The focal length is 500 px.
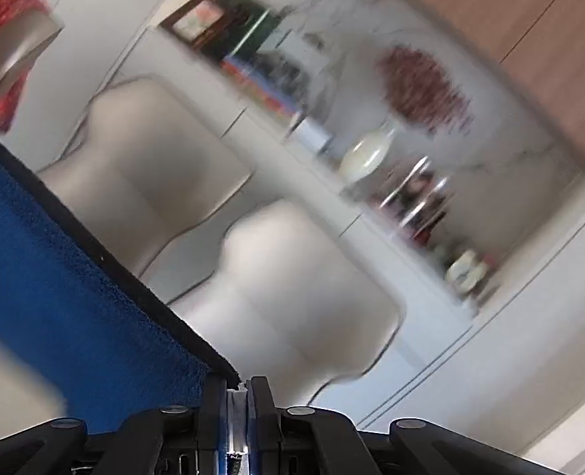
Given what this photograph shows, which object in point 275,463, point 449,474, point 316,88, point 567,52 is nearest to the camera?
point 449,474

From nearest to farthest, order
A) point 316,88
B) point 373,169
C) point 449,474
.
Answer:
point 449,474, point 373,169, point 316,88

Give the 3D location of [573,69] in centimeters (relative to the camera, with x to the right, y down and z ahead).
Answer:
(74.4, -44.7, 110.6)

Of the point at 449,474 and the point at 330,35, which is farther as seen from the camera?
the point at 330,35

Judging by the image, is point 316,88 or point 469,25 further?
point 316,88

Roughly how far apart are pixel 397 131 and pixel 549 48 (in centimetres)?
50.2

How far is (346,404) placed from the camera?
131.9 cm

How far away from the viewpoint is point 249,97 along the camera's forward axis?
1356mm

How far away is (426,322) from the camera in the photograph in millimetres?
1228

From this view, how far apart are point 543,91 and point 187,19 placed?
3.350 feet

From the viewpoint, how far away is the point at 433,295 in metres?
1.21

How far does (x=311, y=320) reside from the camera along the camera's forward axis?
3.639ft

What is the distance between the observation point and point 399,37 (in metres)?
1.46

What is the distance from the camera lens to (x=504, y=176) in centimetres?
142.1

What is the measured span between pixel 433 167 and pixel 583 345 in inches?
25.82

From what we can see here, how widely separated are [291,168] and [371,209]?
0.763 feet

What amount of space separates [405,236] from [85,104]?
1.03m

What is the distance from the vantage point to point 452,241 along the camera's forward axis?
4.861 feet

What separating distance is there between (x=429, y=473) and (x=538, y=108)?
54.16 inches

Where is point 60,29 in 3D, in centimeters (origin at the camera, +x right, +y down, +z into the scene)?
(-54.1, -51.3, 103.2)

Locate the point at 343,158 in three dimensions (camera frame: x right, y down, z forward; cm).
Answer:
(14.7, -22.3, 139.6)

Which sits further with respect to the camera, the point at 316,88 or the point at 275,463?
the point at 316,88

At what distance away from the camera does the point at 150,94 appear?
1164 millimetres
